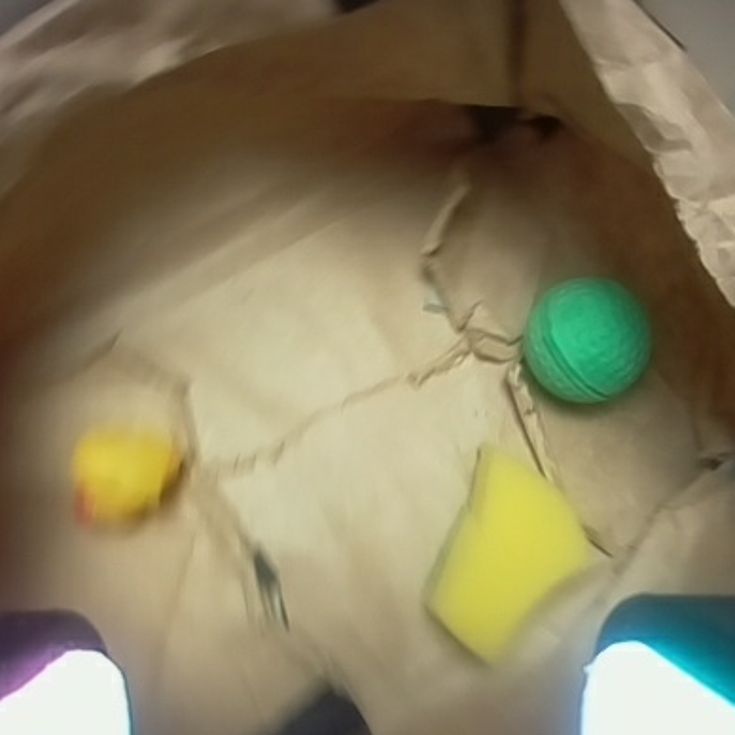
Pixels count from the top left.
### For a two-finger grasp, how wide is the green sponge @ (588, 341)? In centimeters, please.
4.0 cm

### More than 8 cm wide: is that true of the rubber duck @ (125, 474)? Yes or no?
No

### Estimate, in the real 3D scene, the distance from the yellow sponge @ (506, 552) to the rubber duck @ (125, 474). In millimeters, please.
125 mm

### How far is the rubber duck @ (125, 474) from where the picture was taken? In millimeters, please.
205 mm

